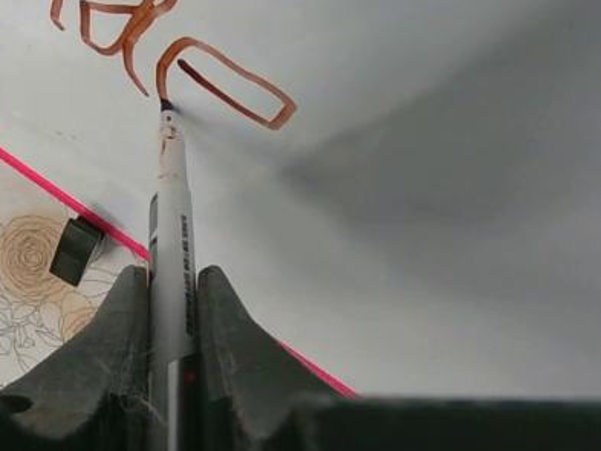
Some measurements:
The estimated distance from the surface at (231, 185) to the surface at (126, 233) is 6.3 centimetres.
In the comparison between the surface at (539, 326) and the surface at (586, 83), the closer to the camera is the surface at (586, 83).
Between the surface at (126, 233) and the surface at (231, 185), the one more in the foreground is the surface at (231, 185).
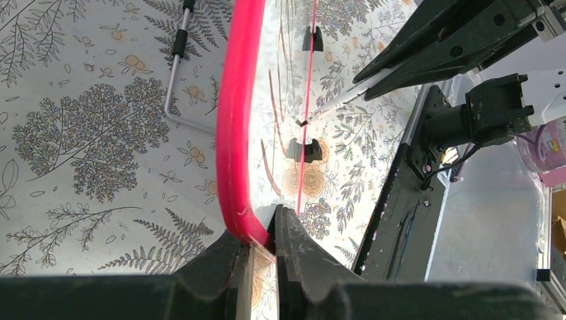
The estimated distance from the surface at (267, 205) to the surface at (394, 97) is 49.8 centimetres.
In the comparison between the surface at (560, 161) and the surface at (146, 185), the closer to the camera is the surface at (146, 185).
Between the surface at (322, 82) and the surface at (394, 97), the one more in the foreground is the surface at (322, 82).
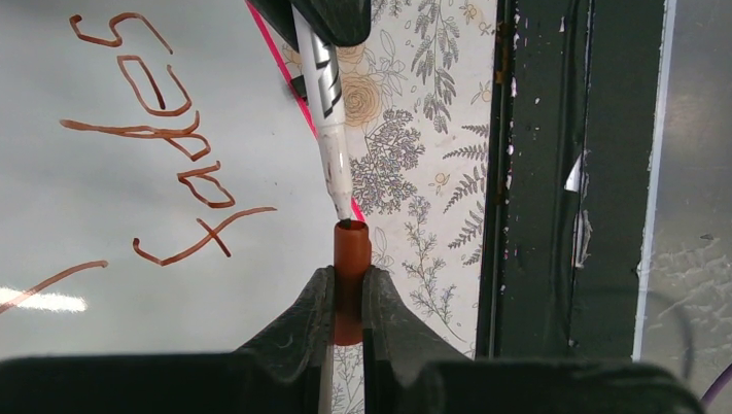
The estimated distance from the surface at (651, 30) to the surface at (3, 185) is 43.2 centimetres.
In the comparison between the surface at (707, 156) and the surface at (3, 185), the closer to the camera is the surface at (3, 185).
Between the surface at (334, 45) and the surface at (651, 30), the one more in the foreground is the surface at (334, 45).
